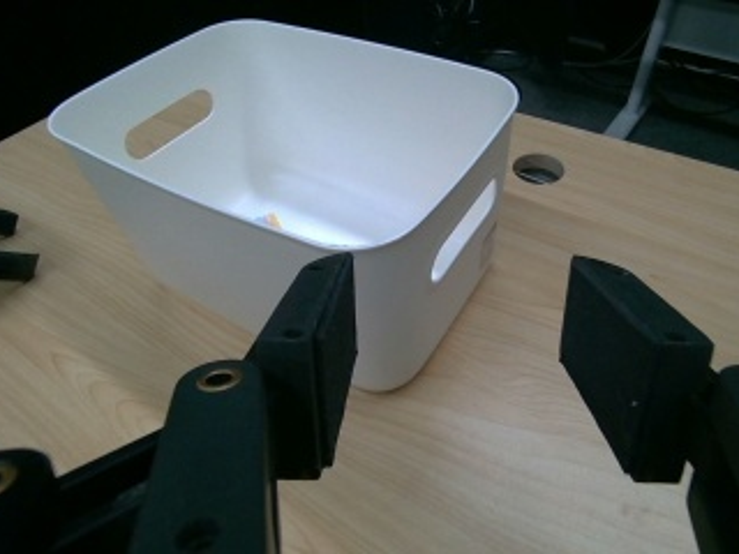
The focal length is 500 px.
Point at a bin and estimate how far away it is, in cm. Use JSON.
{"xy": [229, 252], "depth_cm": 27.4}
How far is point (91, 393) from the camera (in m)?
0.343
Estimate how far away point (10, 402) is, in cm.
34.1
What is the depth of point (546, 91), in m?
1.874
